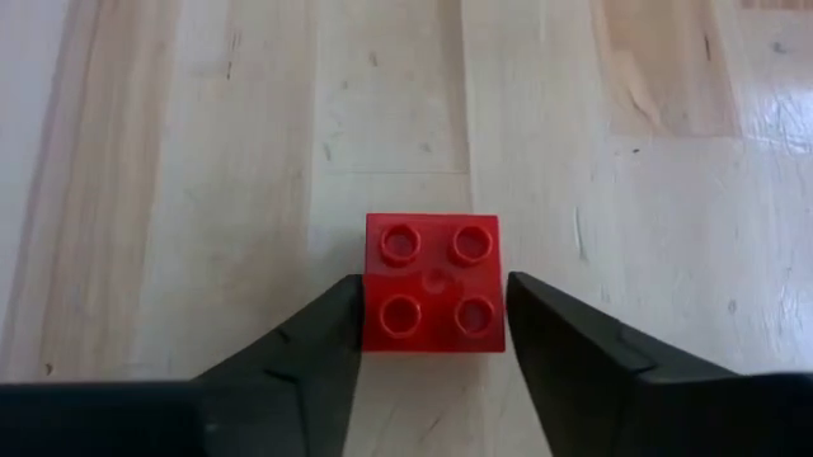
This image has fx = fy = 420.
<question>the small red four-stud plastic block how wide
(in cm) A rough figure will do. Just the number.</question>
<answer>3</answer>
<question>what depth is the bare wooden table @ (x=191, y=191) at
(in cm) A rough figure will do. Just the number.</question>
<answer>11</answer>
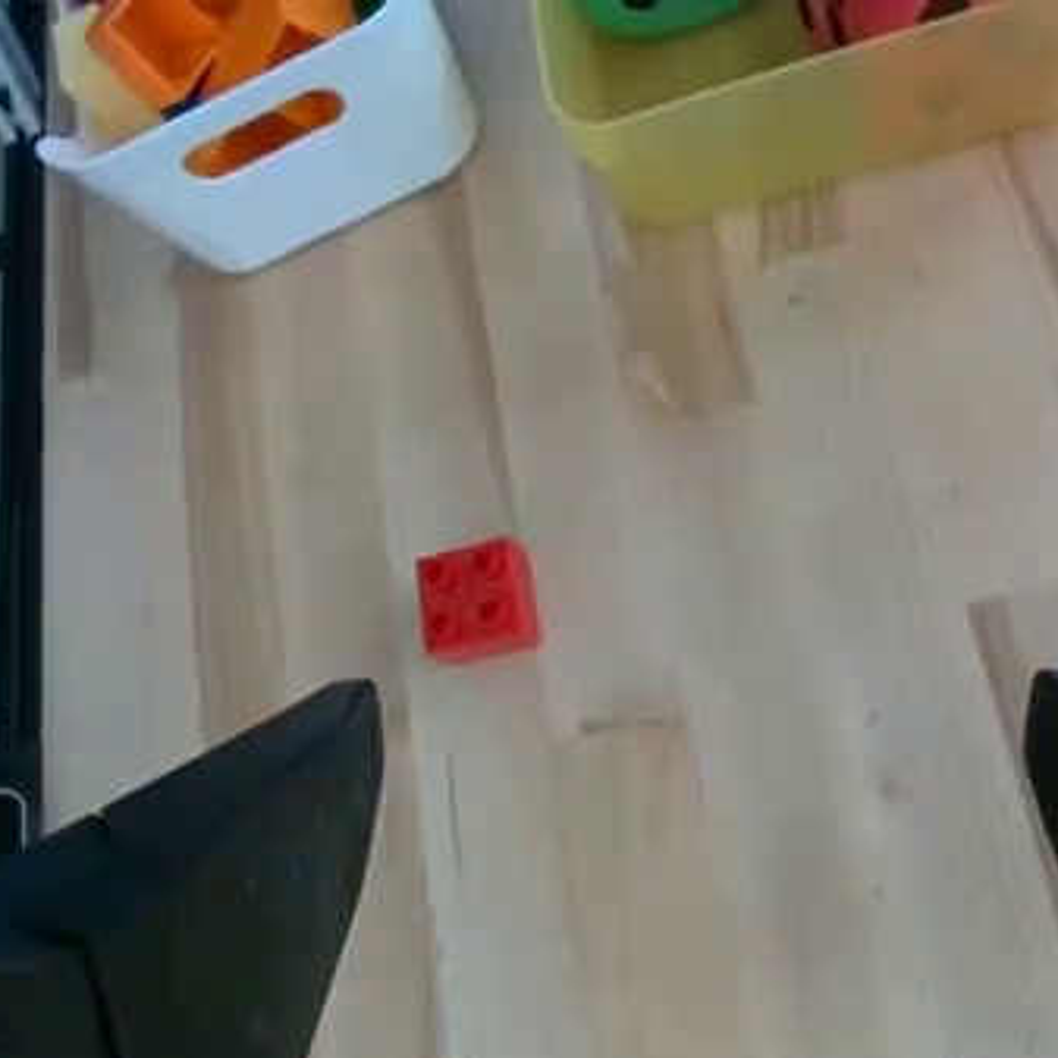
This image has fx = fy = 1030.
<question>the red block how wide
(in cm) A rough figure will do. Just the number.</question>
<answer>4</answer>
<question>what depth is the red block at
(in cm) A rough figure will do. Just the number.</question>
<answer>32</answer>
